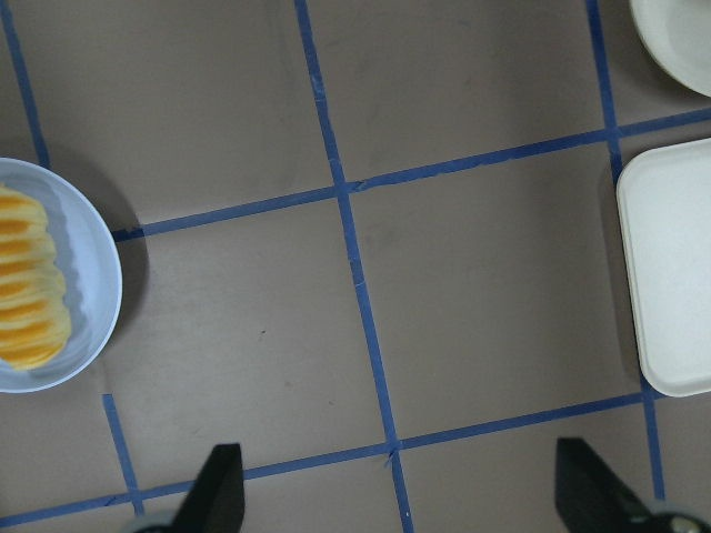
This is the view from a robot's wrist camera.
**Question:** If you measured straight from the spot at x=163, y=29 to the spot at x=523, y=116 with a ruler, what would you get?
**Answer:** 31.3 centimeters.

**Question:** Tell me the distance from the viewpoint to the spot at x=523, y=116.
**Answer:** 44.1 centimeters.

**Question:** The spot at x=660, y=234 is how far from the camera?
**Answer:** 45.3 centimeters.

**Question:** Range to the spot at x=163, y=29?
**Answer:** 43.0 centimeters.

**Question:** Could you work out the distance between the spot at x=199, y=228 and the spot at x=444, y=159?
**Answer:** 22.3 centimeters.

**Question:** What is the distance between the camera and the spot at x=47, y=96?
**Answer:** 43.7 centimeters.

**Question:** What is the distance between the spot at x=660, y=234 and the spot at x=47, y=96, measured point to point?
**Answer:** 54.6 centimeters.

